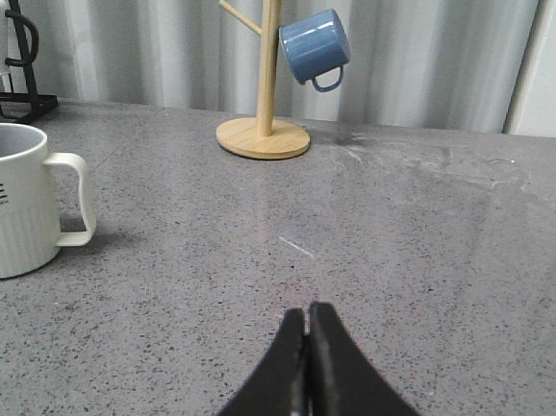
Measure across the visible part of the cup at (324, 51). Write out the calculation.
Real size ≈ 7.5 cm
Edges: (289, 65), (347, 42)
Apparent size = √((347 - 289)² + (65 - 42)²) = 62 px
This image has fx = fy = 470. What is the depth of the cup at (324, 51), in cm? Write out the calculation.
Depth = focal length × real size / apparent size = 470 × 7.5 / 62 = 56.9 cm
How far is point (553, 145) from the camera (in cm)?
71.4
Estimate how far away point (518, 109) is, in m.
0.741
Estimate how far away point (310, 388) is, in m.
0.093
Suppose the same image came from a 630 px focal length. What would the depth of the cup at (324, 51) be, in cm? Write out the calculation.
Depth = focal length × real size / apparent size = 630 × 7.5 / 62 = 76.2 cm
